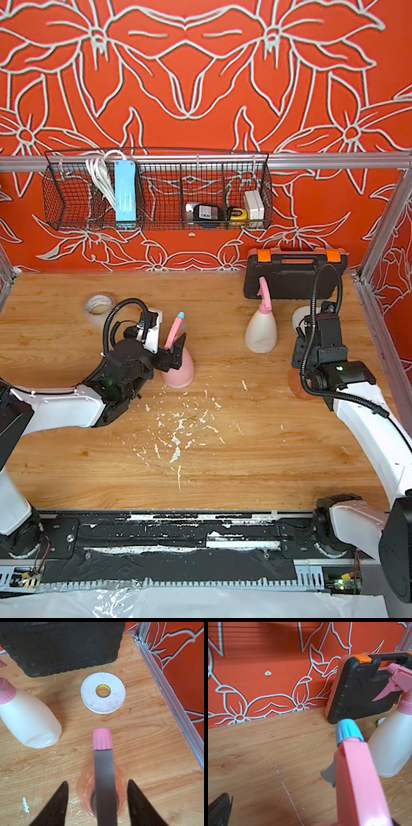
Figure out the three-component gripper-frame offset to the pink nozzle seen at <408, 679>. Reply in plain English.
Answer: The move is 18.7 cm right, 6.4 cm up and 15.2 cm forward.
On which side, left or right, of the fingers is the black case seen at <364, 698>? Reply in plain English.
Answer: For the black case seen at <364, 698>, it's right.
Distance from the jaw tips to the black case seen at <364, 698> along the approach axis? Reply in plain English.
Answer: Roughly 30.1 cm.
